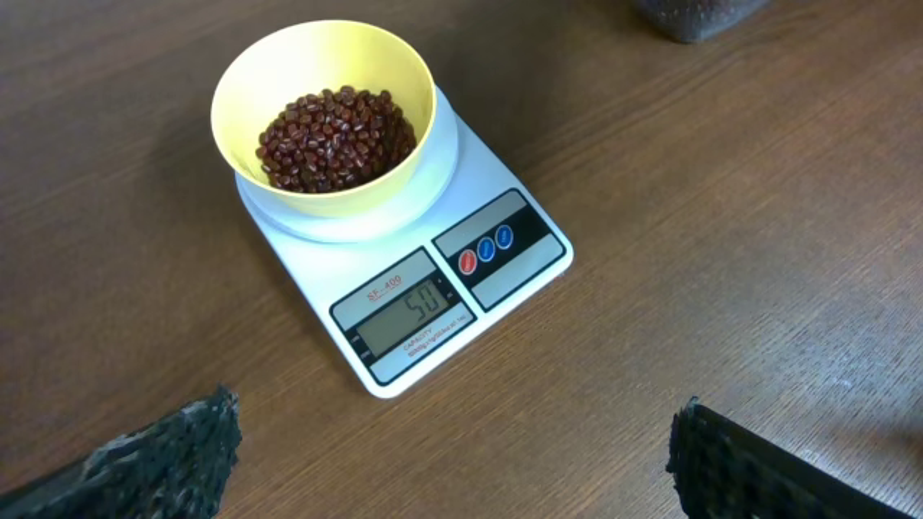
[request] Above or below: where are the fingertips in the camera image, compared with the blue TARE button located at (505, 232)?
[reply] Below.
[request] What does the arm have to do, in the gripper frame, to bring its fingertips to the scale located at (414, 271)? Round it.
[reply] 3 centimetres left, then 6 centimetres down, then 18 centimetres forward.
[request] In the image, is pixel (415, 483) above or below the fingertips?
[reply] Below.
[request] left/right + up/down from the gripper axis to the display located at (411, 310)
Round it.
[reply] 3 centimetres left, then 8 centimetres down.
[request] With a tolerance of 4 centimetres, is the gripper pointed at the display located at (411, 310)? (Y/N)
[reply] N.
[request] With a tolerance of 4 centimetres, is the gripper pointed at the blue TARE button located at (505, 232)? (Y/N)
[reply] N.
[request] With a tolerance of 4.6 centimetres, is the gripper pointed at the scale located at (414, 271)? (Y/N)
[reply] N.
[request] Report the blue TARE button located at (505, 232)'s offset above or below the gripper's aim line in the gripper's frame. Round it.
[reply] 4 centimetres down.
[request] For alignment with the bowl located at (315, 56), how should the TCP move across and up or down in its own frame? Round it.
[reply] 9 centimetres left, then 6 centimetres up.
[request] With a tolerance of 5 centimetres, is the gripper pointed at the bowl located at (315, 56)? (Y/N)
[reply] N.
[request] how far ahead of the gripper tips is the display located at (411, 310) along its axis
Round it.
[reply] ~16 centimetres.
